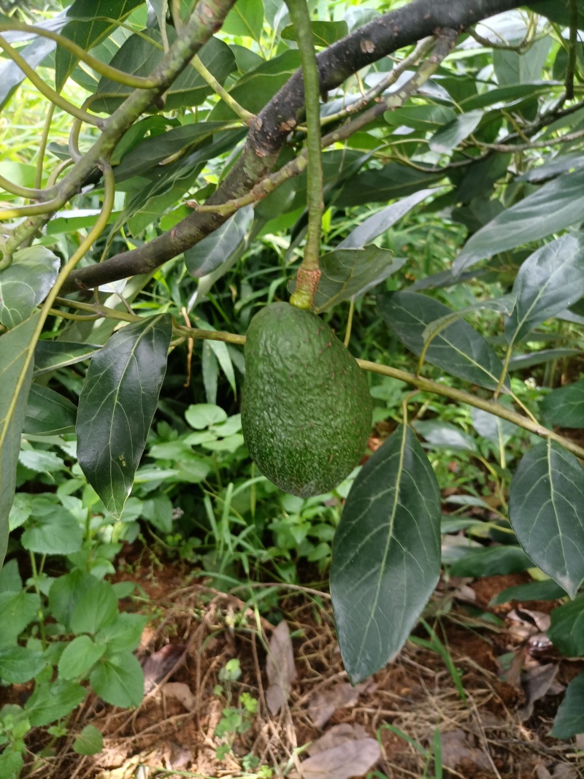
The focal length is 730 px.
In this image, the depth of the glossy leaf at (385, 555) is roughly 17.4 inches.
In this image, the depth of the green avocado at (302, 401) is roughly 14.9 inches.
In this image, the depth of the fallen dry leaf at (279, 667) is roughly 28.9 inches.
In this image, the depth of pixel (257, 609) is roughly 30.5 inches.
